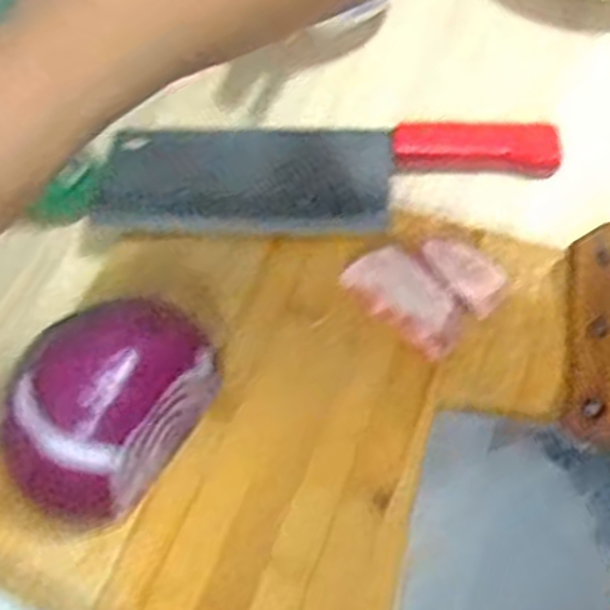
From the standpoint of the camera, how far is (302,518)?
432 mm

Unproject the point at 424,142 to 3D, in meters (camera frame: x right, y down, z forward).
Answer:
(0.069, -0.095, 0.534)

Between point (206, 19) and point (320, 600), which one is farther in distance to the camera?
point (320, 600)

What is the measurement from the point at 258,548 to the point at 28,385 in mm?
124

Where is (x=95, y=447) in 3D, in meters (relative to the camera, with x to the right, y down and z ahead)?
(-0.088, 0.061, 0.409)

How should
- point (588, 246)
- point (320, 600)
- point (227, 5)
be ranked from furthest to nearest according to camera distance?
point (588, 246) → point (320, 600) → point (227, 5)

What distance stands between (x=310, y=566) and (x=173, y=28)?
250 mm

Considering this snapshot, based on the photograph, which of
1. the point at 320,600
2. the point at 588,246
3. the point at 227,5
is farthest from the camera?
the point at 588,246

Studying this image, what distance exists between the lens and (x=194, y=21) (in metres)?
0.268

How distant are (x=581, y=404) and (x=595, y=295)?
57 millimetres

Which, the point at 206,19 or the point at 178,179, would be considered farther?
the point at 178,179

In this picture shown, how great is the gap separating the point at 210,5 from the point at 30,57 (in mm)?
51

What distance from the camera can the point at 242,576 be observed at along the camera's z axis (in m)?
0.420

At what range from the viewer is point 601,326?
434mm

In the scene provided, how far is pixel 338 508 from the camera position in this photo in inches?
16.96

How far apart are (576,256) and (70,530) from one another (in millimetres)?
275

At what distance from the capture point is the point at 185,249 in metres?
0.515

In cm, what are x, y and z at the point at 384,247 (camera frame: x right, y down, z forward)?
(4.2, -3.0, 48.7)

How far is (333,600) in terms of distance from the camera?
413 mm

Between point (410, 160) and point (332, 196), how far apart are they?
2.02 inches

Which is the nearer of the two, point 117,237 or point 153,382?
point 153,382

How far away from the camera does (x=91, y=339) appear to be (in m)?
0.430

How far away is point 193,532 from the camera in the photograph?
0.435m
